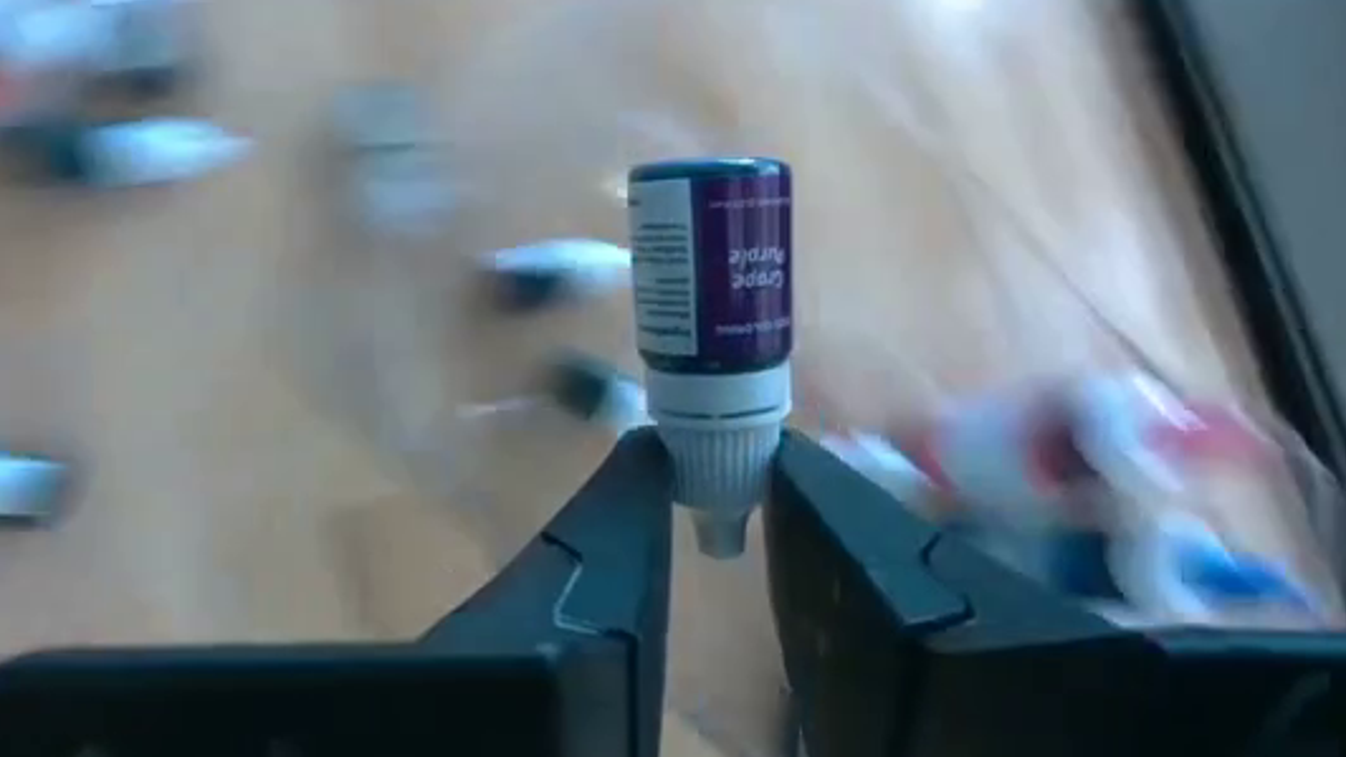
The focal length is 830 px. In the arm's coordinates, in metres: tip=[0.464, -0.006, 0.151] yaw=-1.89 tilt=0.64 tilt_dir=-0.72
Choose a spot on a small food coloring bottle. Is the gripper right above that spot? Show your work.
Small food coloring bottle: pixel (712, 264)
Where the gripper would land: (546, 502)
Error right in the picture: about -0.010 m (measured parallel to the ground, though from here the point appears right of the landing spot)
Error up in the picture: about 0.022 m
Picture right, in the arm's axes = (cos(yaw), sin(yaw)) = (cos(-1.89), sin(-1.89)) = (-0.314, -0.949)
Picture up, in the arm's axes = (-sin(yaw), cos(yaw)) = (0.949, -0.314)
Move = error right * picture right + error up * picture up = -0.010 * (-0.314, -0.949) + 0.022 * (0.949, -0.314) = (0.024, 0.003) m
Target = tip + move = (0.464, -0.006) + (0.024, 0.003) = (0.488, -0.003) m
Distance to move = sqrt(0.024^2 + 0.003^2) = 0.024 m
Lined up (within 0.02 m)? 0.024 >= 0.02, so no
